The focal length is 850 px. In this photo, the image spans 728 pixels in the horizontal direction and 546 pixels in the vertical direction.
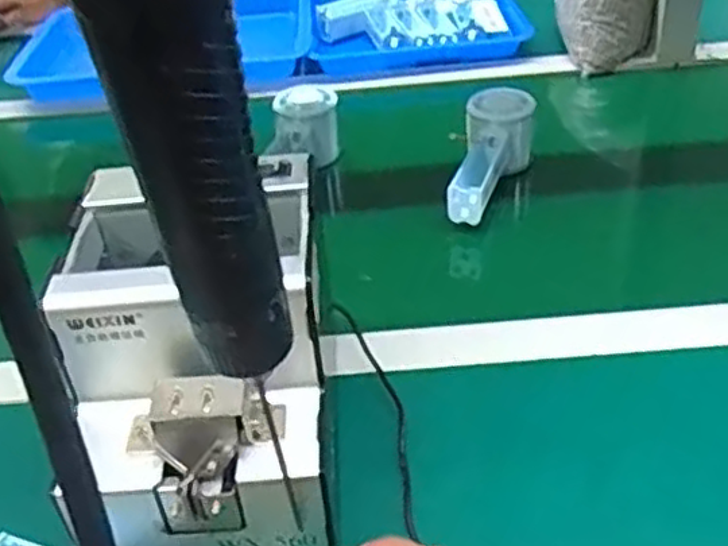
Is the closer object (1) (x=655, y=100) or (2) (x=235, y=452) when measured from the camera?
(2) (x=235, y=452)

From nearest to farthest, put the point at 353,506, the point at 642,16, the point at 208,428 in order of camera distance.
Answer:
the point at 208,428
the point at 353,506
the point at 642,16

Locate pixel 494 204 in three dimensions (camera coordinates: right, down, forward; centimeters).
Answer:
(10.9, -5.7, 71.5)

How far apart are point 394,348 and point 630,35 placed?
511 millimetres

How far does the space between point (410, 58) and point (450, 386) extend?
49.1cm

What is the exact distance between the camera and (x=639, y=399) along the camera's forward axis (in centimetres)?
50.8

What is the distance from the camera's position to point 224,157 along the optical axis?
229 mm

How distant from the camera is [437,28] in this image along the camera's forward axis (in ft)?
3.16

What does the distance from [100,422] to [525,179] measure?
1.524 ft

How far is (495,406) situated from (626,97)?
532mm

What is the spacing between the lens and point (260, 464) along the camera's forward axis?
399mm

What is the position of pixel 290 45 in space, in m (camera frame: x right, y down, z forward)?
(-0.086, -0.266, 1.008)

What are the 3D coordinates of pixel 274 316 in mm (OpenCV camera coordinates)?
(-29, 14, 278)

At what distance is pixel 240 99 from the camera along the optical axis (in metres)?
0.23

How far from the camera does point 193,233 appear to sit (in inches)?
9.58

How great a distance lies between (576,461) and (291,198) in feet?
0.71

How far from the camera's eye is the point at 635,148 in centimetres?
95.9

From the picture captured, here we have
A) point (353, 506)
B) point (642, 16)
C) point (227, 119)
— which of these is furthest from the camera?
point (642, 16)

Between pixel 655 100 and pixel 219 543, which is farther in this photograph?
pixel 655 100

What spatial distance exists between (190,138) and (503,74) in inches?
30.01

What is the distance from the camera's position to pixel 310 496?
0.39 meters

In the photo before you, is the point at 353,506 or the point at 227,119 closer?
the point at 227,119

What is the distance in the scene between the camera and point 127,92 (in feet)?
0.70
